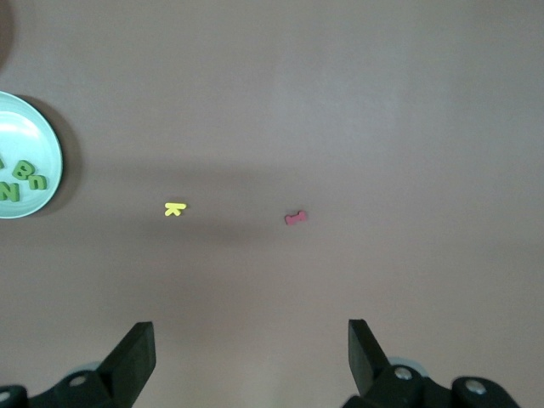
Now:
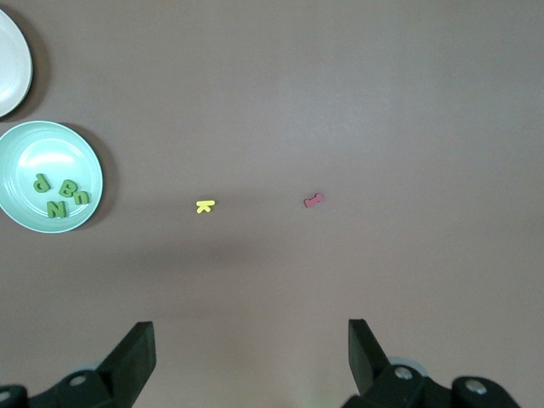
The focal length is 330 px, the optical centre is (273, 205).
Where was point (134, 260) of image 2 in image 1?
[91, 257]
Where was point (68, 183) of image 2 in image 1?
[23, 164]
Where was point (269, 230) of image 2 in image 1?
[242, 244]
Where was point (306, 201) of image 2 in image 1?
[287, 217]
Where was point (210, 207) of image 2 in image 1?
[180, 211]
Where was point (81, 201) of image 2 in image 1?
[36, 186]
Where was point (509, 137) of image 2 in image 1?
[522, 175]
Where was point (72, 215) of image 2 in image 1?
[26, 200]
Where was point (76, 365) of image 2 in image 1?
[17, 362]
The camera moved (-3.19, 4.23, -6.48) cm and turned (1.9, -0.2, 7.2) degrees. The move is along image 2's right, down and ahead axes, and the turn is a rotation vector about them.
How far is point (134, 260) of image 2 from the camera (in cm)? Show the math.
Same point in image 1: (91, 257)
Lens distortion: small
With the camera's turn undone = (91, 257) rotated by (-1.9, 0.2, -7.2) degrees = (100, 291)
Shift in x = 100 - 134 = -34 px
Pixels from centre = 100 - 273 = -173 px
Depth = (focal length * move right - pixels from centre * move ahead) / shift = (330 * (-3.19) - (-173) * (-6.48)) / (-34) = (-1052.7 - 1121.04) / (-34) = -2173.74 / (-34) = 63.9 cm
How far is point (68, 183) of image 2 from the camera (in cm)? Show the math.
Same point in image 1: (23, 164)
Lens distortion: small
With the camera's turn undone = (23, 164) rotated by (-1.9, 0.2, -7.2) degrees = (23, 207)
Shift in x = 23 - 68 = -45 px
Pixels from centre = 23 - 273 = -250 px
Depth = (focal length * move right - pixels from centre * move ahead) / shift = (330 * (-3.19) - (-250) * (-6.48)) / (-45) = (-1052.7 - 1620) / (-45) = -2672.7 / (-45) = 59.4 cm
